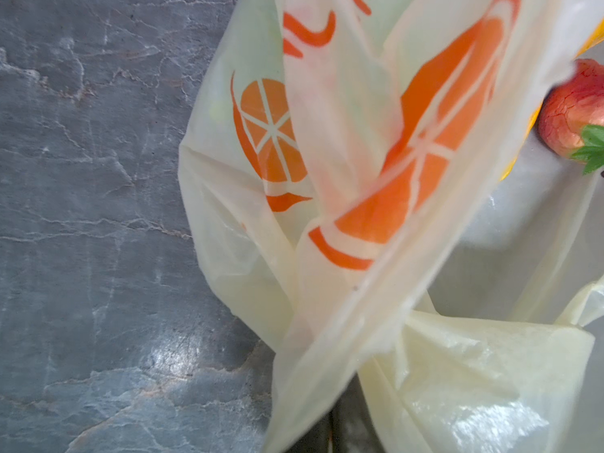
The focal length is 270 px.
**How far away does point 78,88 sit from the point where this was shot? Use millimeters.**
roughly 134 mm

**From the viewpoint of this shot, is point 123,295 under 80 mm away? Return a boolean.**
false

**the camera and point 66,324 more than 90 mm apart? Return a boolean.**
true

